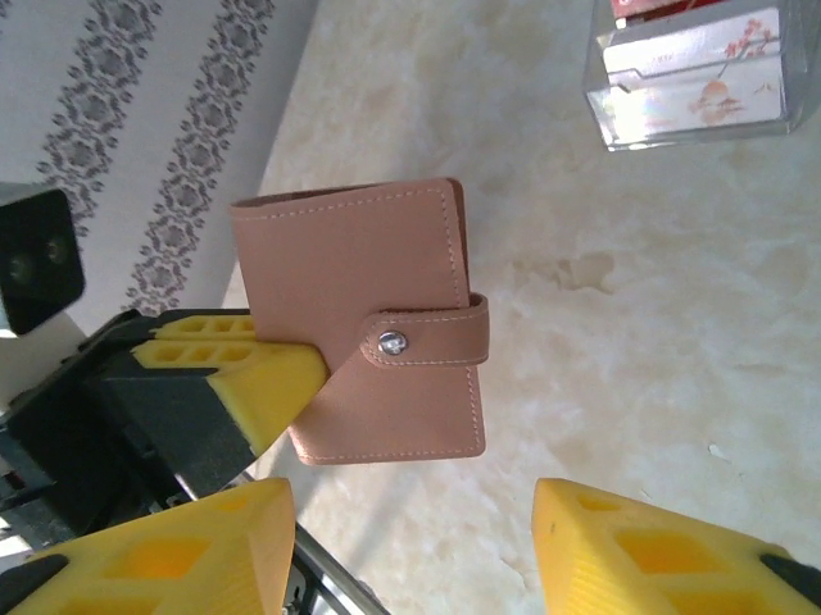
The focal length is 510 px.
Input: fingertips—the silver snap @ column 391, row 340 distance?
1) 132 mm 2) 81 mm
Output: 2) 81 mm
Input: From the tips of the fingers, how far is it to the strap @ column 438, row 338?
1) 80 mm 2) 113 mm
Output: 1) 80 mm
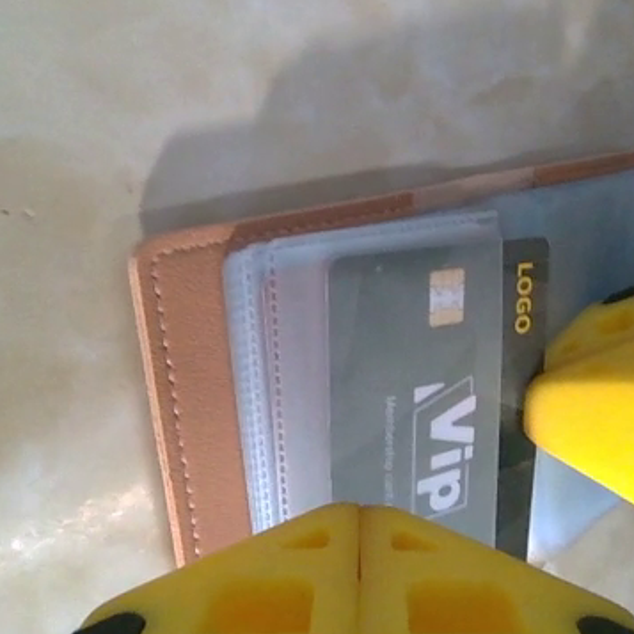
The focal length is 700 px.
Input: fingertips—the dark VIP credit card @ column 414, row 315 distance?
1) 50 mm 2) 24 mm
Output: 1) 50 mm
